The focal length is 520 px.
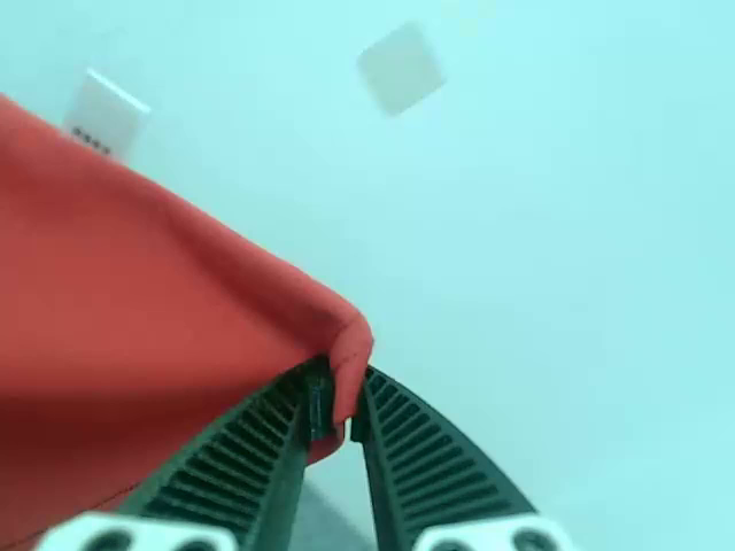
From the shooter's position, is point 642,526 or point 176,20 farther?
point 642,526

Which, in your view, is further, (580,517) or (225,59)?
(580,517)

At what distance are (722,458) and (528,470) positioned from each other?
184 millimetres

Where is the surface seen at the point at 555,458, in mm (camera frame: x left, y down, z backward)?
(-196, 192, -533)

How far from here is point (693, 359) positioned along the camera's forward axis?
18.82 inches

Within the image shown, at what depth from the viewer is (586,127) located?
0.433 metres

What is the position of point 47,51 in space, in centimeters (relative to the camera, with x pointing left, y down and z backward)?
(25.2, -17.6, -41.9)

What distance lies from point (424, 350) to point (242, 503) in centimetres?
44.3

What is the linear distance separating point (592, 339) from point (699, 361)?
95 millimetres

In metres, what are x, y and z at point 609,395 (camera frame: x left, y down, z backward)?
(-0.238, 0.121, -0.506)

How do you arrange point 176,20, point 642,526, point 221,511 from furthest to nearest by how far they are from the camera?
point 642,526, point 176,20, point 221,511

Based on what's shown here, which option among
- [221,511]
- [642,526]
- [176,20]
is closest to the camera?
[221,511]

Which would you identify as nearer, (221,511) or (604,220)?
(221,511)

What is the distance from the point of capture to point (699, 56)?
0.395 m

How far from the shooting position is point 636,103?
1.381 feet

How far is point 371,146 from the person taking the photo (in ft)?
1.500

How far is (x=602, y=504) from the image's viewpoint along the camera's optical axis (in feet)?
1.797

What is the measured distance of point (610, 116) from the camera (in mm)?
427

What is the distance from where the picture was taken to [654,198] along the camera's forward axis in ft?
1.447

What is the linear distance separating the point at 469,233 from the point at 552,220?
7.3 cm

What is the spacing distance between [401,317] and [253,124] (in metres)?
0.224

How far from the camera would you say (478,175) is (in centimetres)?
45.8

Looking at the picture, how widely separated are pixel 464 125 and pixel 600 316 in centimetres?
21.6
